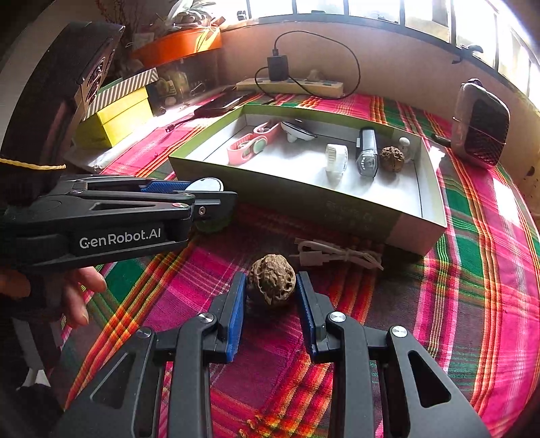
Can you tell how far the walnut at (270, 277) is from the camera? 10.4cm.
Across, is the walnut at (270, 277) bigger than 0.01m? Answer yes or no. Yes.
